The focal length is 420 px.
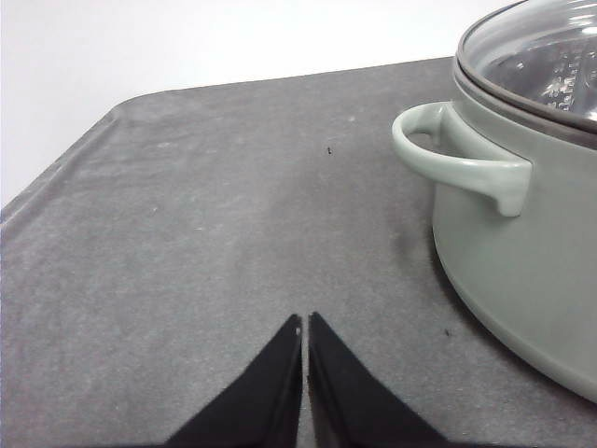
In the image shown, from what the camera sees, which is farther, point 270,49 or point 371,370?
point 270,49

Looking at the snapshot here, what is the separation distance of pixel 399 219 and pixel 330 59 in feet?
1.402

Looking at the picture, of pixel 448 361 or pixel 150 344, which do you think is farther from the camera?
pixel 150 344

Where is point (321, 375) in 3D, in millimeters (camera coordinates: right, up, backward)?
(2, -29, -81)

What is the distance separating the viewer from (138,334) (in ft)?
0.933

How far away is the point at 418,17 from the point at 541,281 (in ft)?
1.904

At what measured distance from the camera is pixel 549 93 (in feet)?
0.932

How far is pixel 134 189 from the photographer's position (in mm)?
454

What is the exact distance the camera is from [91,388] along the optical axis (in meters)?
0.254

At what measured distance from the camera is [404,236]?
33.2 cm

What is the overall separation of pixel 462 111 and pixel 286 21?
530 mm

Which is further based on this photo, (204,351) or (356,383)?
(204,351)

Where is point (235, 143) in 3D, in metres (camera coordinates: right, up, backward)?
(-0.092, 0.098, -0.520)

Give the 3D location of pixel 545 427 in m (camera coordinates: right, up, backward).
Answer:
(0.112, -0.097, -0.202)

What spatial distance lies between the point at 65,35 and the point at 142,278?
531 millimetres

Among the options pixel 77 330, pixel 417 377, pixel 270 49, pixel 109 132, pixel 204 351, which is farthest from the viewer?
pixel 270 49

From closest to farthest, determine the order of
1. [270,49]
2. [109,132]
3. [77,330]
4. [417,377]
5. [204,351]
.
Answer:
[417,377], [204,351], [77,330], [109,132], [270,49]

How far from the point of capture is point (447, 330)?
25.5 cm

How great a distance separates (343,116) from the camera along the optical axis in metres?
0.546

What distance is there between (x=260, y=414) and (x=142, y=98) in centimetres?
75.5

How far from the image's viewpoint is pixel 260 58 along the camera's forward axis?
0.686 metres

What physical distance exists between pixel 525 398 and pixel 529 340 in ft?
0.115

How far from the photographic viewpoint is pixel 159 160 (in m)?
0.508
